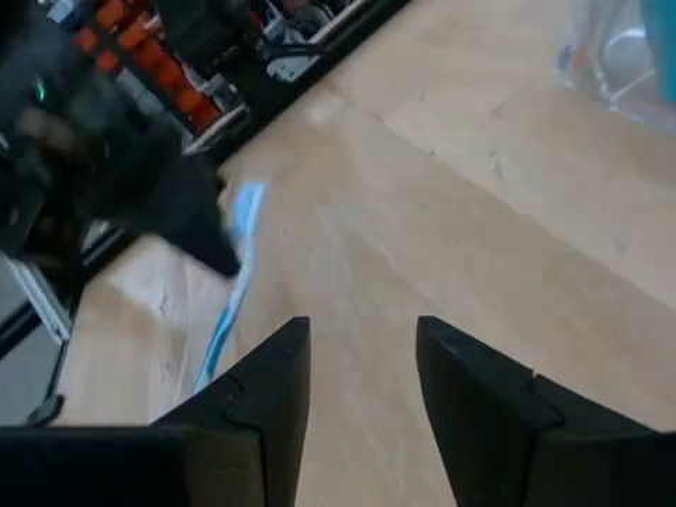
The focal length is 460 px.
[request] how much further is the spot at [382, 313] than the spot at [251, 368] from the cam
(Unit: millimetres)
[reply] 184 millimetres
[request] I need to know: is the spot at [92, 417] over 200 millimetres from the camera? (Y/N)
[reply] Y
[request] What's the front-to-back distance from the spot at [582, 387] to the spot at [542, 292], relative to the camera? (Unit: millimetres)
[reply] 35 millimetres
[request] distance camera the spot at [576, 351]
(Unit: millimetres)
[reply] 185 millimetres
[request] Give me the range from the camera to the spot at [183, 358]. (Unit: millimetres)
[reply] 349 millimetres
